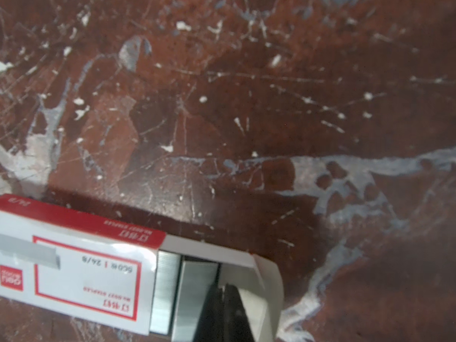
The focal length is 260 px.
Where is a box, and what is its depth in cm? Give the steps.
Location: (111, 273)
Endpoints: (116, 326), (141, 226)
Apparent size = sqrt((141 - 116)^2 + (326 - 226)^2) = 103 px
Physical size ≈ 4.1 cm
Depth = focal length * physical size / apparent size = 260 * 4.1 / 103 = 10.3 cm
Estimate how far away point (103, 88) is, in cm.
9.0
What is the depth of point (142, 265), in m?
0.094
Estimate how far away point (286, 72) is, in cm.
8.0
